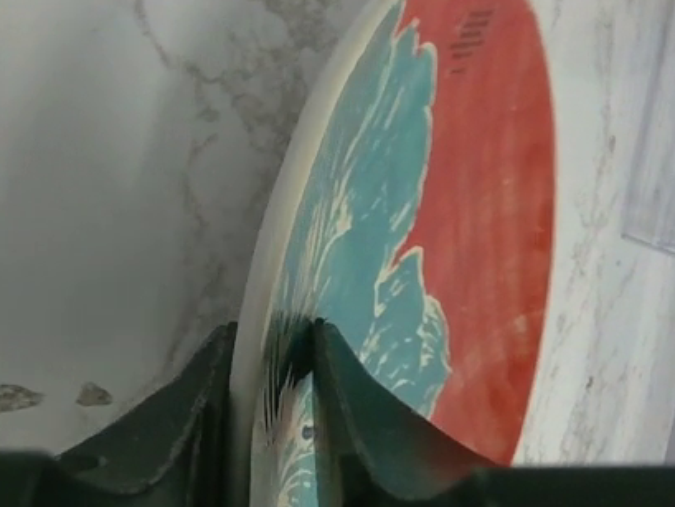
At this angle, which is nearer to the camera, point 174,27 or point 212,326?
point 174,27

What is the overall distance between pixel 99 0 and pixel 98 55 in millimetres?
10

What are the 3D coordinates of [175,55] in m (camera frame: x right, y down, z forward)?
(-0.036, -0.044, 0.140)

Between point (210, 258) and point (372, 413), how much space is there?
7.8cm

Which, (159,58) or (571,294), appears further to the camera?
(571,294)

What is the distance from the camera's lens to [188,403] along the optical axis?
0.096 m

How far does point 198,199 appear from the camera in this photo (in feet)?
0.501

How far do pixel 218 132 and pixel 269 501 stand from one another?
84mm

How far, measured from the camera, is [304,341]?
0.146 metres

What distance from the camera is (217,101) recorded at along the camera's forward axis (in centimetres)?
15.1

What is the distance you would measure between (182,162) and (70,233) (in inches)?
1.24

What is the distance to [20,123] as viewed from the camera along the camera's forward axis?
0.378ft

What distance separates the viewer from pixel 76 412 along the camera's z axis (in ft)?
0.449

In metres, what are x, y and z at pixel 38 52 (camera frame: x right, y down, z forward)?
(-0.056, -0.037, 0.116)

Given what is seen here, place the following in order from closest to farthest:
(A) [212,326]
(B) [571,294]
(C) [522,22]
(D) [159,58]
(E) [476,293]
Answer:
(D) [159,58] → (A) [212,326] → (C) [522,22] → (E) [476,293] → (B) [571,294]

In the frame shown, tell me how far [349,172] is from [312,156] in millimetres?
40

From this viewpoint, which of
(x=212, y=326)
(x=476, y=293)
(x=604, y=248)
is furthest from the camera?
(x=604, y=248)

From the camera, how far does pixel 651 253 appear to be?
510 millimetres

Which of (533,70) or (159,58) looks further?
(533,70)

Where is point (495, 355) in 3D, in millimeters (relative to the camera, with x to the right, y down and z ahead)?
(62, 40, 261)

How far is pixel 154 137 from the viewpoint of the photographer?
5.49 inches

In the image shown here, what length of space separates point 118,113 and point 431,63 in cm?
9.0

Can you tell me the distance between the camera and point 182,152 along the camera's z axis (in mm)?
146
